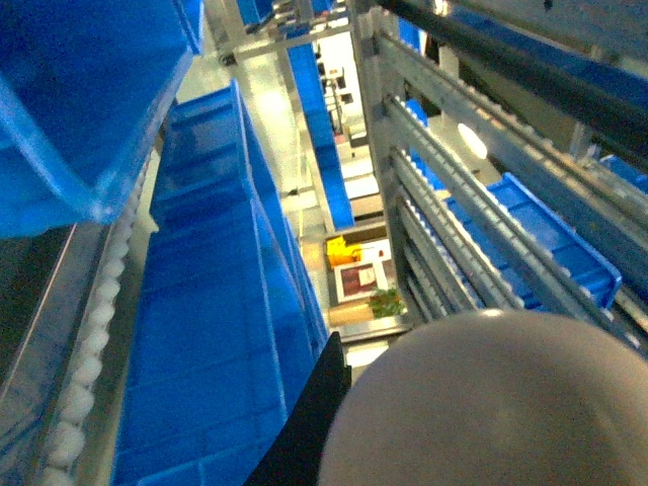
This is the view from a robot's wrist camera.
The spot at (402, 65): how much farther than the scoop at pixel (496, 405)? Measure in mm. 733 mm
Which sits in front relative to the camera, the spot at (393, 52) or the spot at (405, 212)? the spot at (393, 52)
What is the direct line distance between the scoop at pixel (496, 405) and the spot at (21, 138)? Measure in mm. 191 mm
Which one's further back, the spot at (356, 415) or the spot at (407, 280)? the spot at (407, 280)
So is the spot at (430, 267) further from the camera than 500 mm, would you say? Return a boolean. true
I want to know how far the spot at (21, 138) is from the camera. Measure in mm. 161 mm
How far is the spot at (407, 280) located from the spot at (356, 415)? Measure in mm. 1357 mm
